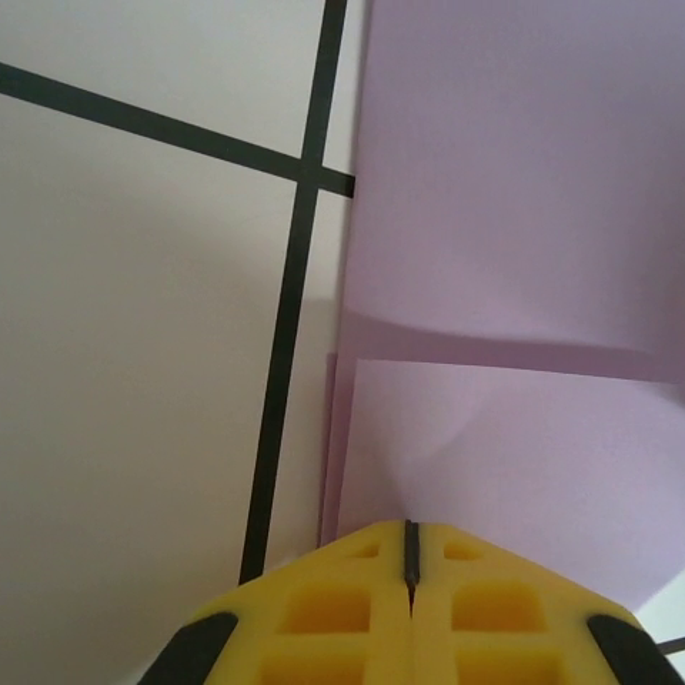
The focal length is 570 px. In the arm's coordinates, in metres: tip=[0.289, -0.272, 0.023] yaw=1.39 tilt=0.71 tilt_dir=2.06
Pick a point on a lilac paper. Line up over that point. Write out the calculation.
Lilac paper: pixel (608, 189)
Where the gripper would land: (374, 528)
Offset right in the picture ≈ 0.064 m
Offset up in the picture ≈ 0.070 m
Picture right, in the arm's axes = (cos(yaw), sin(yaw)) = (cos(1.39), sin(1.39)) = (0.180, 0.984)
Picture up, in the arm's axes = (-sin(yaw), cos(yaw)) = (-0.984, 0.180)
Move = offset right · picture right + offset up · picture up = 0.064 · (0.180, 0.984) + 0.070 · (-0.984, 0.180) = (-0.057, 0.076) m
Goal = tip + move = (0.289, -0.272) + (-0.057, 0.076) = (0.232, -0.196) m
Distance to move = √((-0.057)² + 0.076²) = 0.095 m
Lined up already (within 0.02 m)? 0.095 ≥ 0.02, so no
